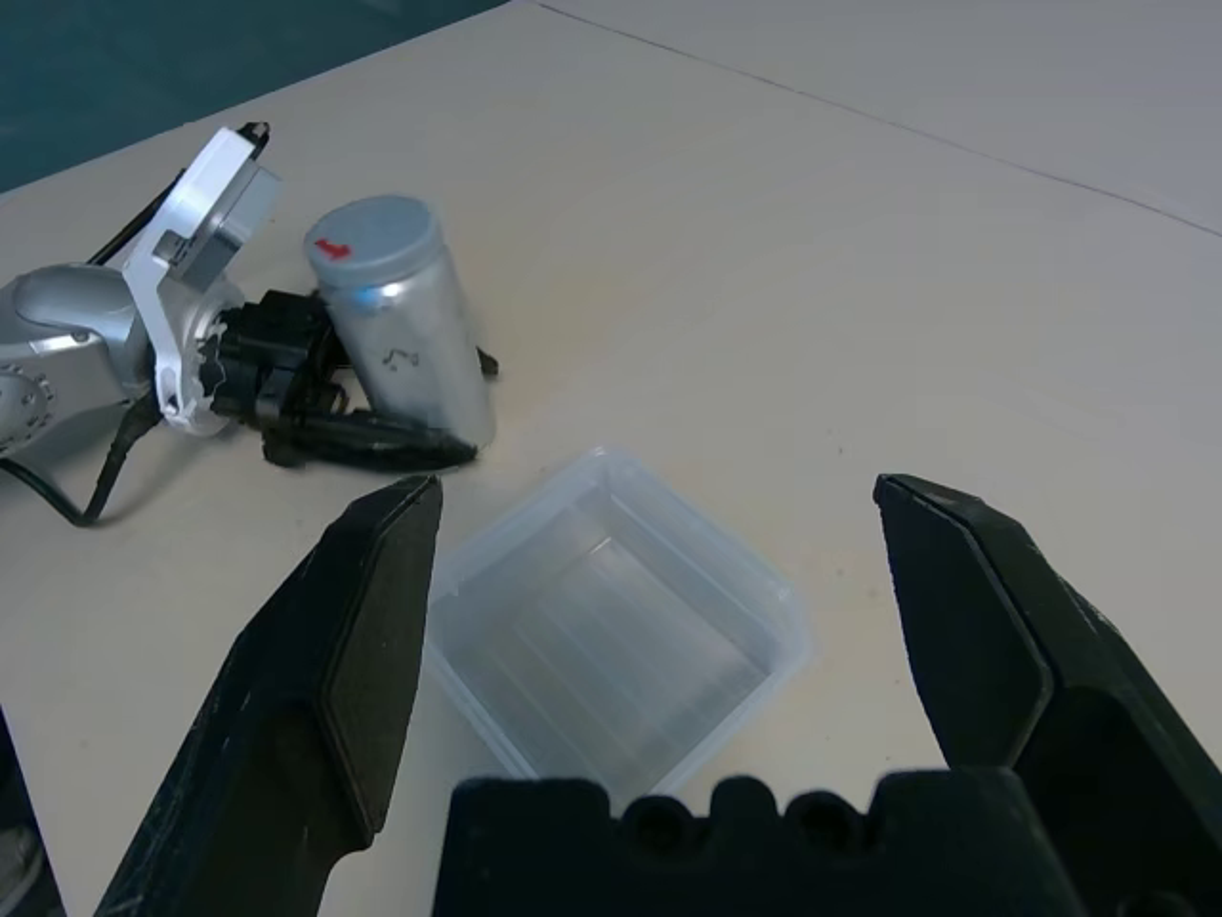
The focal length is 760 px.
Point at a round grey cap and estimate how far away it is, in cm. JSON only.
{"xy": [371, 243], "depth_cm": 28.7}
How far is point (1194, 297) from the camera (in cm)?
40.5
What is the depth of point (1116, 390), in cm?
36.4
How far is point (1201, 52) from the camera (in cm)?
60.5
